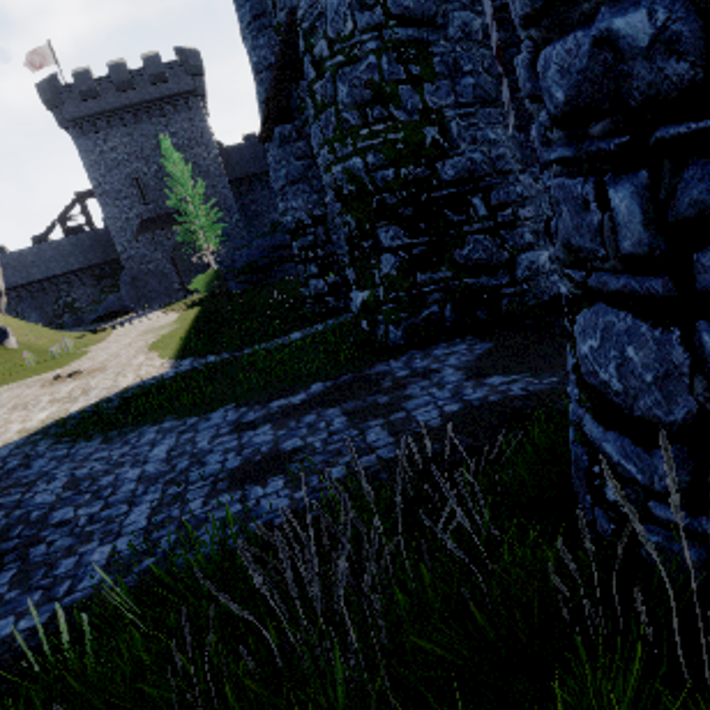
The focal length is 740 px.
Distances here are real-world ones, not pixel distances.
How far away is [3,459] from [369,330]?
6.60 metres

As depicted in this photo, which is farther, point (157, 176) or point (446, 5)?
point (157, 176)

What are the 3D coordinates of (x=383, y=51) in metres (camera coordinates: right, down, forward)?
(0.58, -4.85, 13.19)

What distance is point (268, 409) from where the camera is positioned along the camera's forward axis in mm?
11774

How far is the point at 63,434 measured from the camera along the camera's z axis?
13.9 meters

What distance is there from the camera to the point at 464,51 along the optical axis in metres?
13.7

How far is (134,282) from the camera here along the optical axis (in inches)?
2496

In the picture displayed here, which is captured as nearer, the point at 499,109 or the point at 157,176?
the point at 499,109

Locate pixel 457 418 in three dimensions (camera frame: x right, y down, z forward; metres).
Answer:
(1.19, 0.75, 8.28)

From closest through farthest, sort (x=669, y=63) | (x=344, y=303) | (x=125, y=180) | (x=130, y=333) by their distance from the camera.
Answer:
1. (x=669, y=63)
2. (x=344, y=303)
3. (x=130, y=333)
4. (x=125, y=180)

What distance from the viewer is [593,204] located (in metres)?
3.90

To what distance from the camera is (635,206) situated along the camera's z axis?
3548 millimetres

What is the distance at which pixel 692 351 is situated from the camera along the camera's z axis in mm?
3474

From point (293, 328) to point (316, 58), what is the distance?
803 centimetres

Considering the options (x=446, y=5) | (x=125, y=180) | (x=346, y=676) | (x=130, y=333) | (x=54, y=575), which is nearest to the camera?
(x=346, y=676)

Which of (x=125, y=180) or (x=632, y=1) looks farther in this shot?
(x=125, y=180)

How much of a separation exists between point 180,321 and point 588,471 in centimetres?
2868

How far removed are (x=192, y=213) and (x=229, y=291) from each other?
11.1 meters

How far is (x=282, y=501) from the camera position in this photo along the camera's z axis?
728cm

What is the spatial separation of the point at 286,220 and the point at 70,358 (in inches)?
418

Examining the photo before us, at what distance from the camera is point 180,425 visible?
12487mm

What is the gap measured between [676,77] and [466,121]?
35.0 ft

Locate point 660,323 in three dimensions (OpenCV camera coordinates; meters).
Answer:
(1.53, -0.15, 3.59)
